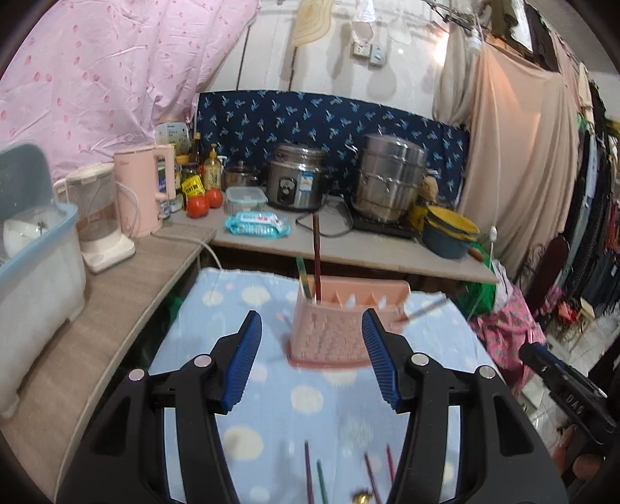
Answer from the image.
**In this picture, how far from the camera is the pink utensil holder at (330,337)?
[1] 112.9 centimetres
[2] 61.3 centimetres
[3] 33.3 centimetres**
3

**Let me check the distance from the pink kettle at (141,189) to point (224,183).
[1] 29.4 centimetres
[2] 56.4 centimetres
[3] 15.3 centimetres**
2

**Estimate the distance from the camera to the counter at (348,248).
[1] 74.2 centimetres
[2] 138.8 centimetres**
1

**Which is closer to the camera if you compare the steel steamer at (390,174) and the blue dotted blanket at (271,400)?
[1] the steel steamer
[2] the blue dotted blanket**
2

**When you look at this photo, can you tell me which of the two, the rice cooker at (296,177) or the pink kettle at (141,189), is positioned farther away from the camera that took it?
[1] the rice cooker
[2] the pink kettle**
1

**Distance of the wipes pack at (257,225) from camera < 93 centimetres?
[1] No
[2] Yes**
2

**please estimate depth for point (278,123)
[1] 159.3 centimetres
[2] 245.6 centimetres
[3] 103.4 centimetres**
3

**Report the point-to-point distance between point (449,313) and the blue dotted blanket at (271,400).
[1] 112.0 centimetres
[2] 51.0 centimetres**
2

